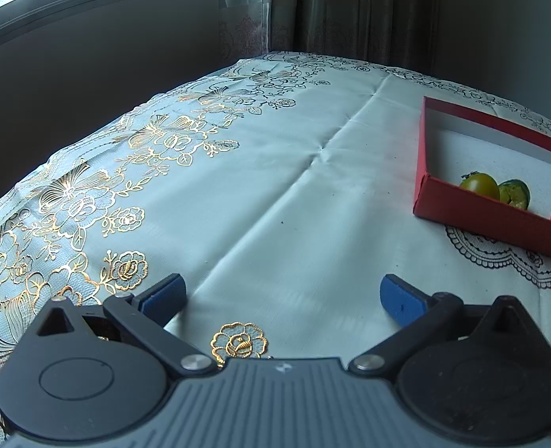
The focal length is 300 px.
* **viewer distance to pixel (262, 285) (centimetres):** 15.6
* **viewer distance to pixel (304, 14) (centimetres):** 59.4
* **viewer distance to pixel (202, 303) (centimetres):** 14.7
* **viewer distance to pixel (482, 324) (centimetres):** 6.7
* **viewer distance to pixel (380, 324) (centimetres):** 13.6
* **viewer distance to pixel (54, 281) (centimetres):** 15.1
